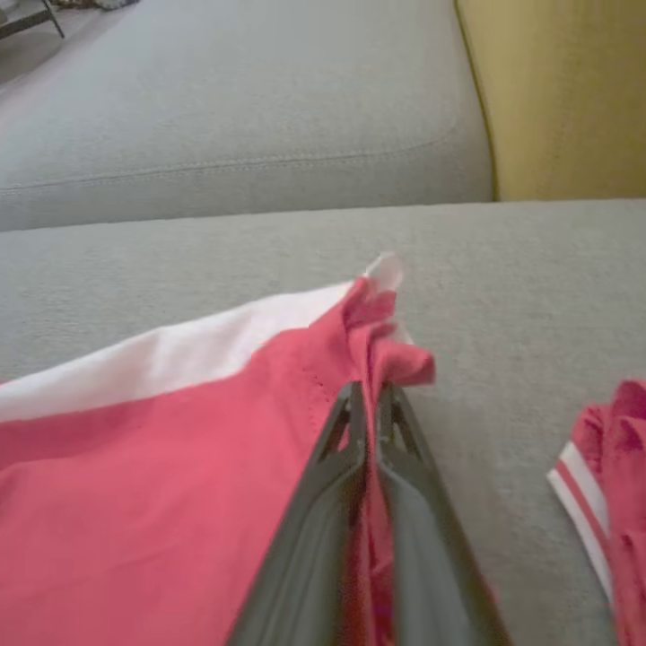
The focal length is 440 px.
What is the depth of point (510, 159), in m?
0.405
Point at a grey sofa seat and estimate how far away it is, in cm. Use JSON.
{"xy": [248, 106], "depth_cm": 42.3}
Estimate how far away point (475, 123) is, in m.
0.430
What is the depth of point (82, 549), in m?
0.135
